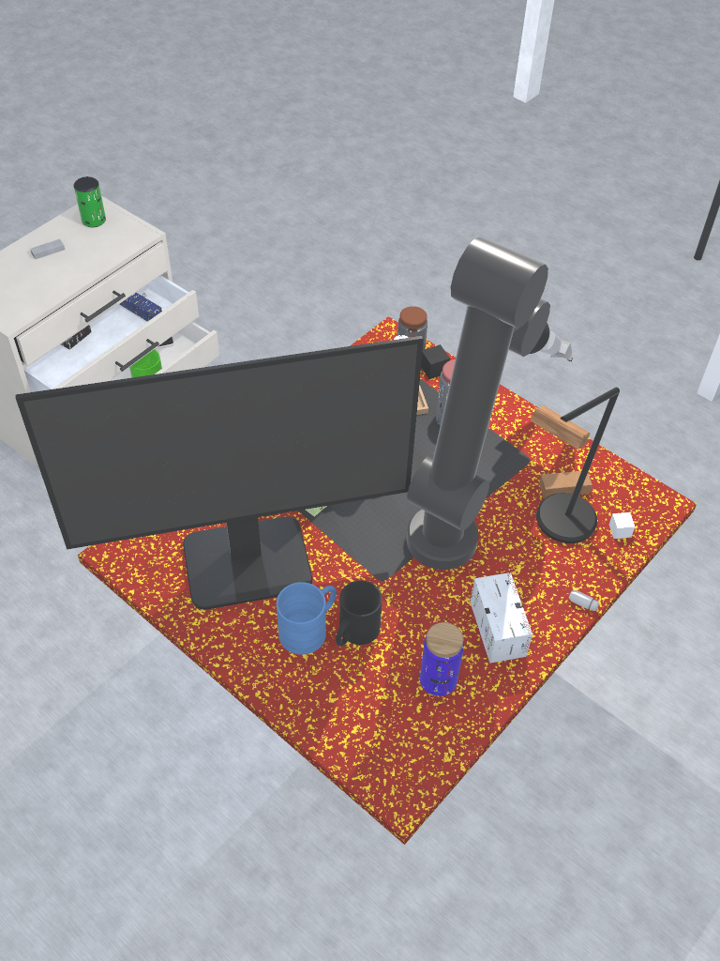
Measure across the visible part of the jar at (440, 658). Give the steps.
Physical span ≈ 6.0 cm
Edges: (423, 655), (460, 662)
Apparent span = √((460 − 423)² + (662 − 655)²) = 38 px
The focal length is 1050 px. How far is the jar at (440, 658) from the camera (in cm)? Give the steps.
Distance = focal length × physical span ÷ apparent span = 1050 × 6.0 ÷ 38 = 165.8 cm
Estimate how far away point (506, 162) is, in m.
4.058
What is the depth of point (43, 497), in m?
2.990
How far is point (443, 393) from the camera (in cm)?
207.6
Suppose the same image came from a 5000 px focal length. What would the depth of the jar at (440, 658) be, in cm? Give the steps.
Distance = focal length × physical span ÷ apparent span = 5000 × 6.0 ÷ 38 = 789.5 cm
